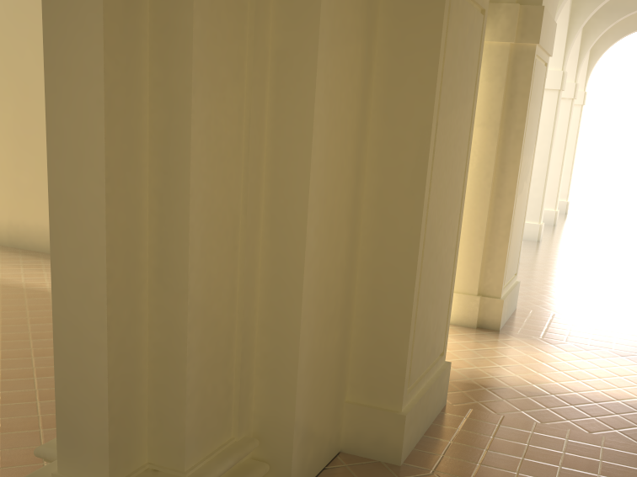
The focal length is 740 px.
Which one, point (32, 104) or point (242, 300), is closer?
point (242, 300)

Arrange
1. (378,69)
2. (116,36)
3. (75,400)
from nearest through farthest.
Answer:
1. (116,36)
2. (75,400)
3. (378,69)

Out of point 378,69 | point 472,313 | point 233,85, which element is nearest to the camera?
point 233,85

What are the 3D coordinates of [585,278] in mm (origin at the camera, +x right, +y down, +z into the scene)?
(5038, 741, 13760)

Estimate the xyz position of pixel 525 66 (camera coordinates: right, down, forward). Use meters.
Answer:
(2.51, -2.07, 9.18)

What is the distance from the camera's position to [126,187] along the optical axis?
3851 mm

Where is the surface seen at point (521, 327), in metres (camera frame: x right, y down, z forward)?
(2.75, 1.20, 9.84)

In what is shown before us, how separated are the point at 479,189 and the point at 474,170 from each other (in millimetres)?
251

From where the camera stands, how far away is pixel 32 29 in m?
12.0

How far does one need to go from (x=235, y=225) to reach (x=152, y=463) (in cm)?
149

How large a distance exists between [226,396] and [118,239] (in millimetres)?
1284

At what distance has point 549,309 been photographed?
36.2 feet

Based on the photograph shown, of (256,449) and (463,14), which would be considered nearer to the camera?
(256,449)

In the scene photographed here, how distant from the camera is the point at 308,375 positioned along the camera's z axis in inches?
191

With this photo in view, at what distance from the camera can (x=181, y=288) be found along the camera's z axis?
4.02 meters

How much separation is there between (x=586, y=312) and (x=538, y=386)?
391cm

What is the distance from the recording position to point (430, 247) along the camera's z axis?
5596mm

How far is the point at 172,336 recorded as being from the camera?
4.08 meters

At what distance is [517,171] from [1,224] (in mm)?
8587

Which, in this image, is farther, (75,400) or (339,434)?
(339,434)

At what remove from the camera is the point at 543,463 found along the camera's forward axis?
569cm

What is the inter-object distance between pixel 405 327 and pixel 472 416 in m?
1.70

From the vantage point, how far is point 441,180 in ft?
18.4
